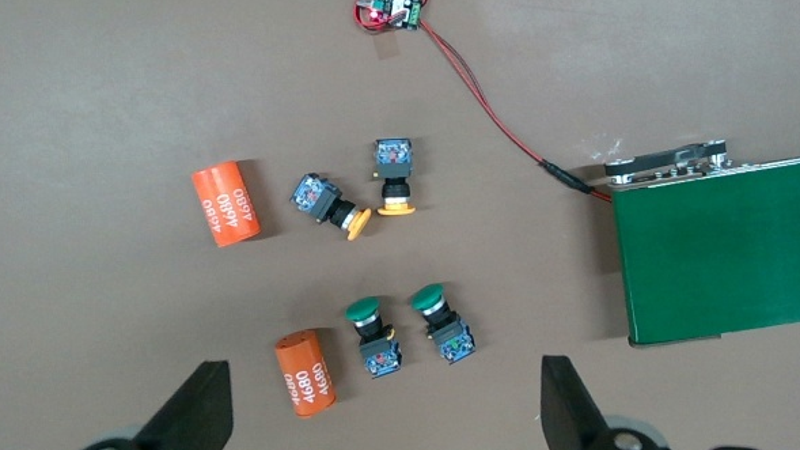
Which answer, left or right, is the true side of the gripper where the green button at column 366, row 307 sits in the camera view?
left
In a mirrored, selfie-style preview of this shot, which way from the green button at column 366, row 307 is the orange cylinder at column 220, row 186: right or left?
right
